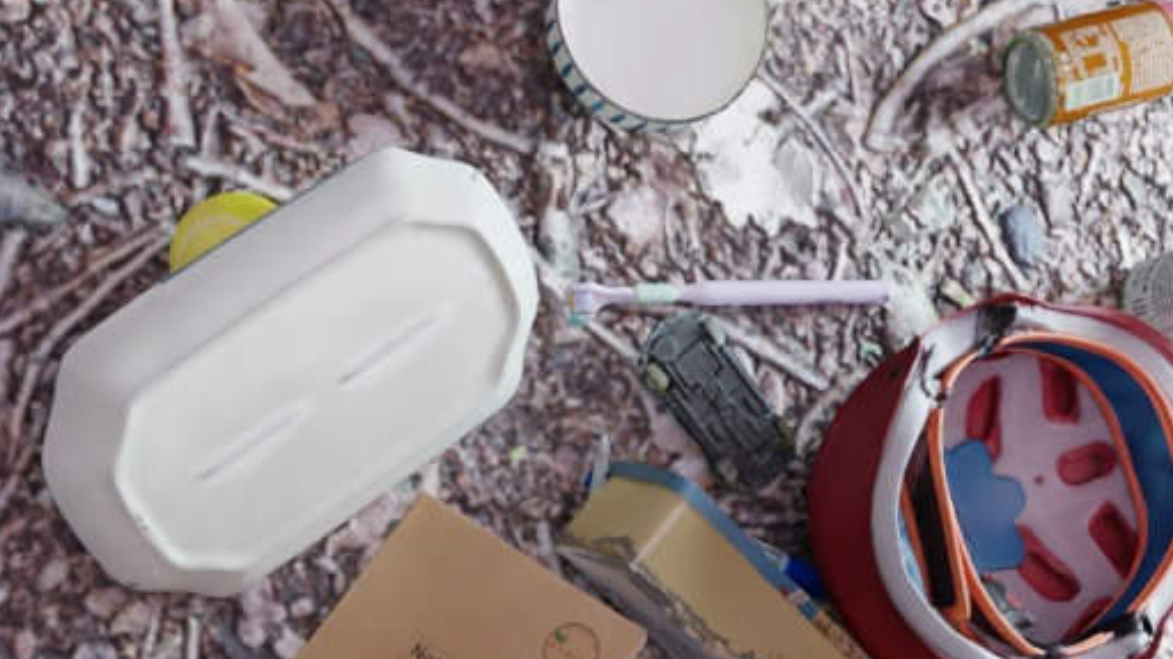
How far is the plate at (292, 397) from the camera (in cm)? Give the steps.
Edge pixels: (69, 526), (514, 216)
Real size parallel to the image plane ≈ 26.3 cm
Apparent size = √((514 - 69)² + (526 - 216)²) = 542 px
Focal length ≈ 2110 px
Distance = focal length · real size / apparent size = 2110 · 26.3 / 542 = 102.4 cm
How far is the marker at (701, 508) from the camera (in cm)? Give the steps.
Edge pixels: (596, 479), (826, 591)
Real size parallel to the image plane ≈ 13.7 cm
Apparent size = √((826 - 596)² + (591 - 479)²) = 256 px
Distance = focal length · real size / apparent size = 2110 · 13.7 / 256 = 112.9 cm
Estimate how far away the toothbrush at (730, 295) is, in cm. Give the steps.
Edge pixels: (566, 303), (894, 297)
Real size parallel to the image plane ≈ 17.8 cm
Apparent size = √((894 - 566)² + (303 - 297)²) = 328 px
Distance = focal length · real size / apparent size = 2110 · 17.8 / 328 = 114.5 cm
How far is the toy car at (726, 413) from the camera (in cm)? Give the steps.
Edge pixels: (656, 326), (777, 479)
Real size parallel to the image plane ≈ 10.4 cm
Apparent size = √((777 - 656)² + (479 - 326)²) = 195 px
Distance = focal length · real size / apparent size = 2110 · 10.4 / 195 = 112.5 cm
